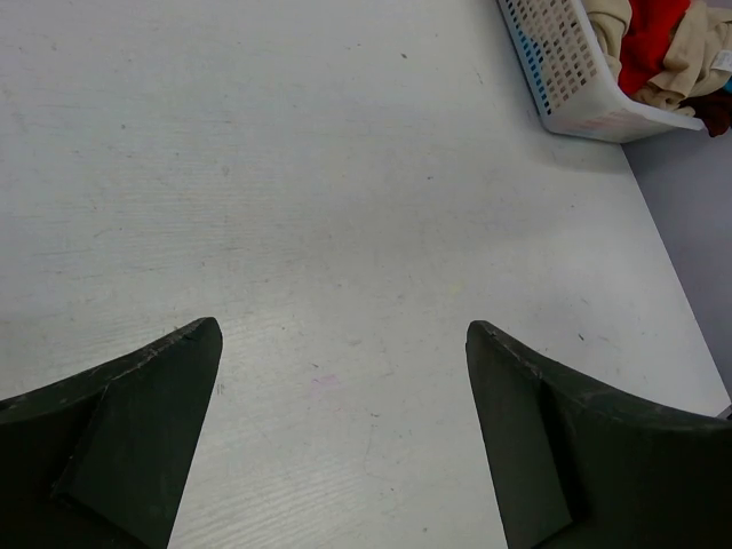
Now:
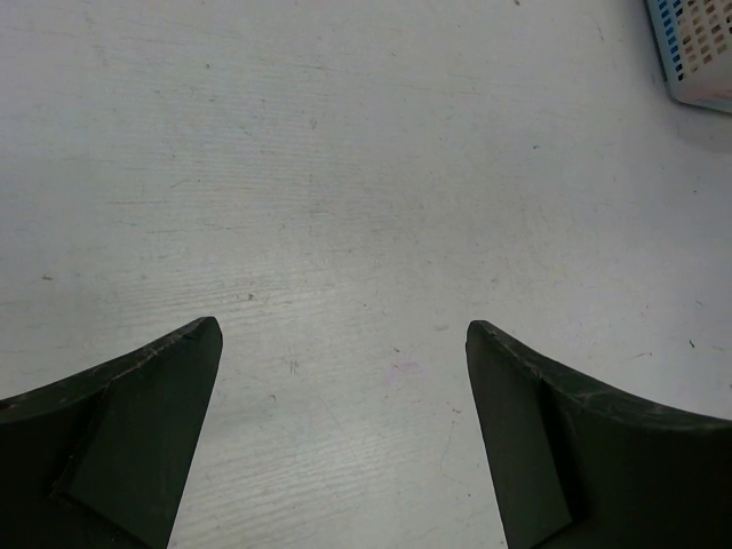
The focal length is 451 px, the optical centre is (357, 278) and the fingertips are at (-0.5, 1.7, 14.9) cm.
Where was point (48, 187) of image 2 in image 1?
out of view
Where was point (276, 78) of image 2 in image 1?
[188, 133]
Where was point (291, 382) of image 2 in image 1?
[218, 403]
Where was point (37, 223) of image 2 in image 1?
out of view
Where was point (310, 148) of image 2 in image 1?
[224, 193]
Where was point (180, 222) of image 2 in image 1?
[104, 267]
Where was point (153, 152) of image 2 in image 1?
[76, 206]
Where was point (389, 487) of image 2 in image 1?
[317, 490]
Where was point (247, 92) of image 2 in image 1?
[162, 147]
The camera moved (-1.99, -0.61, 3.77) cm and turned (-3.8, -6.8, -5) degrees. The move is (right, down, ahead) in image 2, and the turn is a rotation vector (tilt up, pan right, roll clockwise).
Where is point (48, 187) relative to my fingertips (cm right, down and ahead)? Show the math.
Same point in image 1: out of view, so can't triangulate
Depth ≈ 21.4 cm
Right of the camera ≈ -14.9 cm
Down from the camera ≈ -4.4 cm
From the fingertips = (right, down, depth) − fingertips = (-14.9, -4.4, 21.4) − (-0.5, 1.7, 14.9) = (-14.4, -6.1, 6.5) cm
Between the fingers? no
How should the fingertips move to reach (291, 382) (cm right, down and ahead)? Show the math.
Same point in image 1: (218, 403)
Lens distortion: small
With the camera's turn undone = (218, 403) rotated by (3.8, 6.8, 5) degrees = (268, 358)
Disparity in y = 358 − 382 = -24 px
Pixels from centre = 358 − 278 = 80 px
Depth = (focal length × move down − pixels from centre × move ahead) / disparity = (451 × (-0.61) − 80 × 3.77) / (-24) = (-275.11 − 301.6) / (-24) = -576.71 / (-24) = 24.0 cm
Right of the camera = (x − centre x) × depth / focal length = (291 − 357) × 24.0 / 451 = -3.5 cm
Down from the camera = (y − centre y) × depth / focal length = (382 − 278) × 24.0 / 451 = 5.5 cm
From the fingertips = (right, down, depth) − fingertips = (-3.5, 5.5, 24.0) − (-0.5, 1.7, 14.9) = (-3.0, 3.8, 9.1) cm
Between the fingers? no
